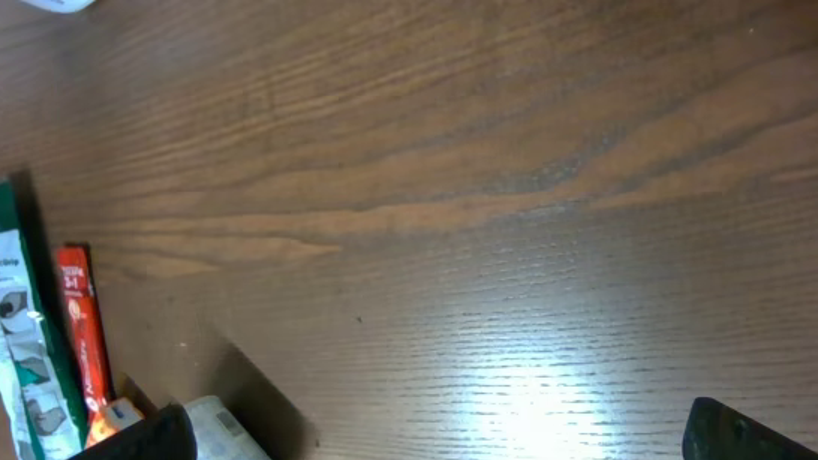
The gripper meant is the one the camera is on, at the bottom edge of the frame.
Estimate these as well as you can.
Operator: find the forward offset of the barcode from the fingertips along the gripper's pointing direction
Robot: 0.182m
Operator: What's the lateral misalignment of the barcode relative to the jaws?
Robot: Left by 0.138m
